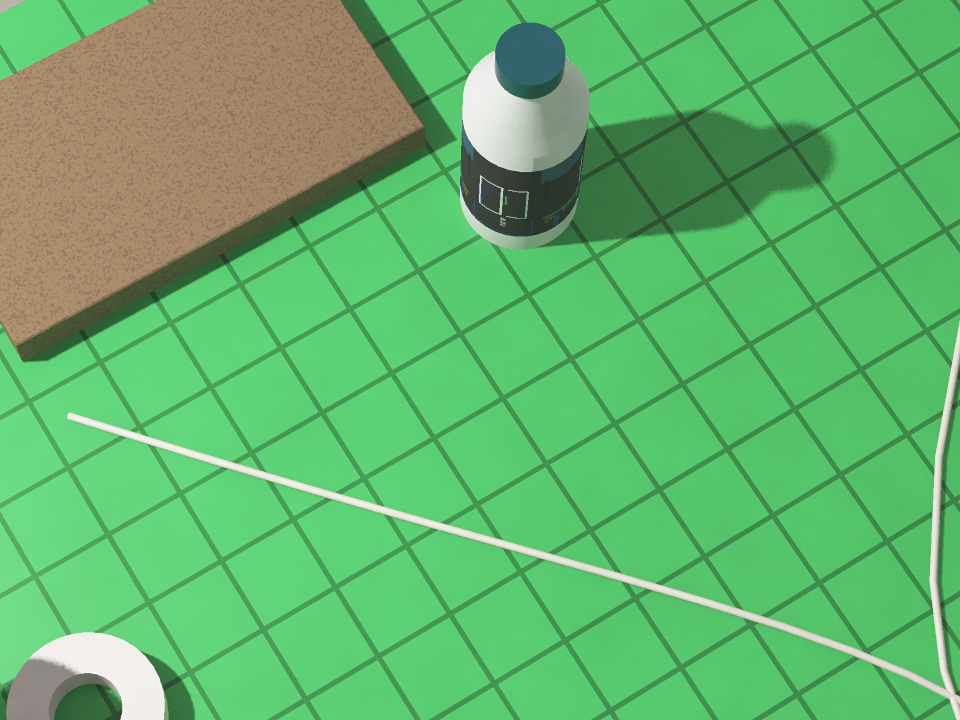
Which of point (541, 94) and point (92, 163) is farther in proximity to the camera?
point (92, 163)

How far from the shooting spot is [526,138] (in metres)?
1.17

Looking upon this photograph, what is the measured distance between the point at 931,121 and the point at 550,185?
209mm

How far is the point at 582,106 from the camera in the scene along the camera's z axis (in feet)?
3.85

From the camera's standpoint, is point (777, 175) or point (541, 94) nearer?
point (541, 94)

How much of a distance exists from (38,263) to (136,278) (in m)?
0.05

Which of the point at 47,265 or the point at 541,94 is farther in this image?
the point at 47,265

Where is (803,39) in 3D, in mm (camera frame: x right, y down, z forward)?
(157, -156, 1308)

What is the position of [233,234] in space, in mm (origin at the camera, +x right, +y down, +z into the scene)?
(-114, -58, 1249)

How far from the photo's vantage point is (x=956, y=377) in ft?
4.08

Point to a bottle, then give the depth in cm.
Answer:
[523, 139], 116.5 cm

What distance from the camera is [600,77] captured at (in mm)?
1299

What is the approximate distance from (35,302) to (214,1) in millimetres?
173

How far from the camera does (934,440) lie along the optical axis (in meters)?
1.24

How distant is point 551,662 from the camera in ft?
3.92

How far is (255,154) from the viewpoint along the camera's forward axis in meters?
1.26

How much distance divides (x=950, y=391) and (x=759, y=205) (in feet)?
0.42

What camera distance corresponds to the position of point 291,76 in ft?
4.17
